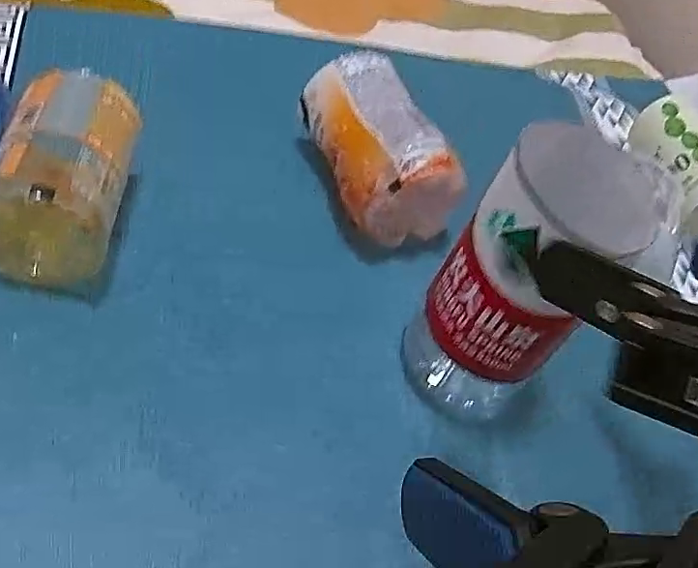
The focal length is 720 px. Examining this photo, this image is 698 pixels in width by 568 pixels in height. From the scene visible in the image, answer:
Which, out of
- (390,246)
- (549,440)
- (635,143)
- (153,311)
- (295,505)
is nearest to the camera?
(295,505)

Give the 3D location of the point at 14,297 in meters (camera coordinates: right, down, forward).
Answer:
(-0.138, 0.005, 0.278)

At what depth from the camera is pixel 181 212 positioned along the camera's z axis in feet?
1.092

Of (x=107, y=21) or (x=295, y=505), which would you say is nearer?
(x=295, y=505)

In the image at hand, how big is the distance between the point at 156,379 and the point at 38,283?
64mm

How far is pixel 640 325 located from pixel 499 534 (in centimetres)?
7.9

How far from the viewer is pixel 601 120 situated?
510mm

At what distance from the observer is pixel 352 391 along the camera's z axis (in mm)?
308

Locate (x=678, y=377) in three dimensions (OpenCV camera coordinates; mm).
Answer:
(82, 21, 163)

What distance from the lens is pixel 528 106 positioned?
0.485m

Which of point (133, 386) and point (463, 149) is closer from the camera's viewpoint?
point (133, 386)

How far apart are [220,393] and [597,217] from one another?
0.527 ft

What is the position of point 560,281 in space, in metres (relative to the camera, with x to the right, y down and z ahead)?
(0.062, -0.001, 0.203)

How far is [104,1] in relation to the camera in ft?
2.305

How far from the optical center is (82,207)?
0.833 feet

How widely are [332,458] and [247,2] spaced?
0.626 m

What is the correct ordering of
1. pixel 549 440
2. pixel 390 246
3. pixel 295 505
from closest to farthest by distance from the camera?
pixel 295 505, pixel 549 440, pixel 390 246

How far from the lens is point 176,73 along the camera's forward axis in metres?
0.393

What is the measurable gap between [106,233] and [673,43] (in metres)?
1.107

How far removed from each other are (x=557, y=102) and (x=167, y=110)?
0.941 ft

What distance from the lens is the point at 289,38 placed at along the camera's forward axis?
0.447 m

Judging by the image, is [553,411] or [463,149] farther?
[463,149]

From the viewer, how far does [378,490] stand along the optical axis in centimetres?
28.5
